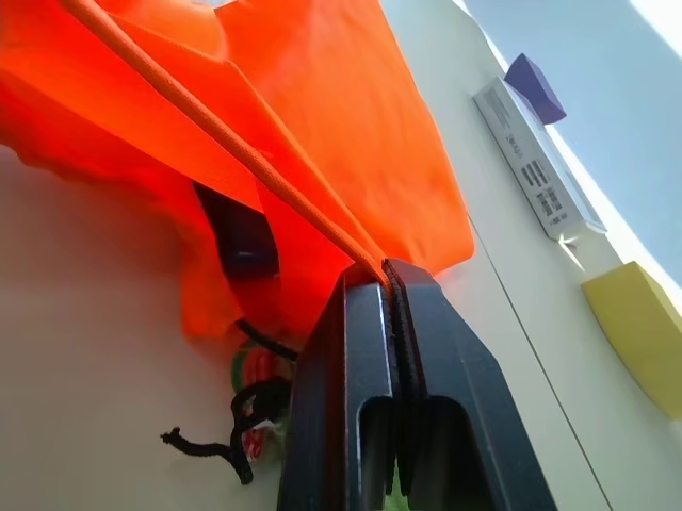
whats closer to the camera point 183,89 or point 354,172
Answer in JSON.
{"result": "point 183,89"}
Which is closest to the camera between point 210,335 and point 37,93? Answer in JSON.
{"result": "point 37,93"}
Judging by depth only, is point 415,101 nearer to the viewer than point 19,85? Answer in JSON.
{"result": false}
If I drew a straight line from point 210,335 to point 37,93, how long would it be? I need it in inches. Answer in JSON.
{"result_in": 2.8}
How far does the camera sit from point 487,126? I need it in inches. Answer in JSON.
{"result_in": 18.0}
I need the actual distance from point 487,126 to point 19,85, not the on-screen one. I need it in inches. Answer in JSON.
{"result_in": 17.7}
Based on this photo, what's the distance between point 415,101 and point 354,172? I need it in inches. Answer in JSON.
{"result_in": 2.4}
